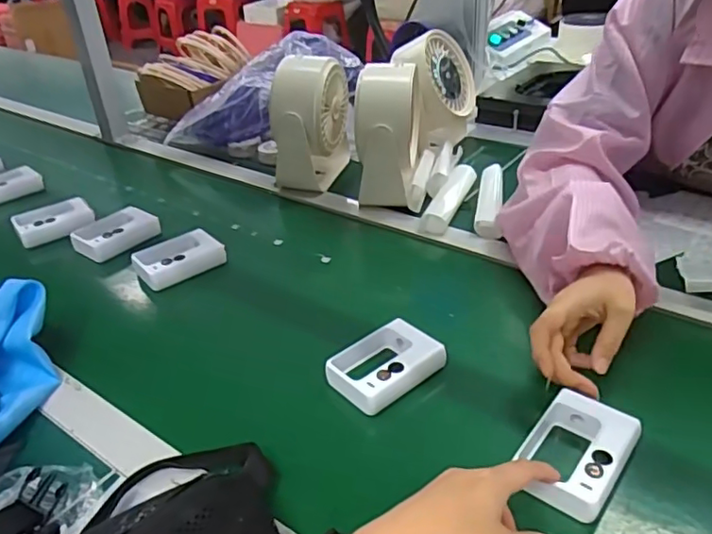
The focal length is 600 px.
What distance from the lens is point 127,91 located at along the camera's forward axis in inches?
42.04

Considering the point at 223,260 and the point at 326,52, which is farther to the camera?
the point at 326,52

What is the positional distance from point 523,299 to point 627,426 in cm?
19.2

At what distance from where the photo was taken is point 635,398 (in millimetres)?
699

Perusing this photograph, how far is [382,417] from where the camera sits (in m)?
0.537

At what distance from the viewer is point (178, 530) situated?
35.4 centimetres

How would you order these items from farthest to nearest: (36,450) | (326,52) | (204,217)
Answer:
(326,52) > (204,217) > (36,450)

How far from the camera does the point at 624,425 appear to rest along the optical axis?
457 mm

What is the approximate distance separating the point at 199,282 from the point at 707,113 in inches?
24.88

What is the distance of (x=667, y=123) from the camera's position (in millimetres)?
747

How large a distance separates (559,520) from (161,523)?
266 millimetres

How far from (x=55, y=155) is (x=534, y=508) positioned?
972 millimetres

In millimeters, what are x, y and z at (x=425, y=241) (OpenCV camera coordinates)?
(88, -33, 756)

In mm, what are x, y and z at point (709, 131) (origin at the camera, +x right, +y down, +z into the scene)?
(421, -161, 708)

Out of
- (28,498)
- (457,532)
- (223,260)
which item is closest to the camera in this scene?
(457,532)

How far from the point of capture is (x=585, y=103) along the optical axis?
70.6 cm

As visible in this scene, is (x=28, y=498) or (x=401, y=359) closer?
(x=28, y=498)

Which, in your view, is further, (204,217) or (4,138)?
(4,138)

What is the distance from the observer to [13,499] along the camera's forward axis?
1.355 feet

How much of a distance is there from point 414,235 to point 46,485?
49.3 cm

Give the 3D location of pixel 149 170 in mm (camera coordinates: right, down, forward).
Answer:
(-365, -171, 1051)

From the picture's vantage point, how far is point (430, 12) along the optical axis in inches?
43.42

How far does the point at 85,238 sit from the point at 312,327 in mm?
323
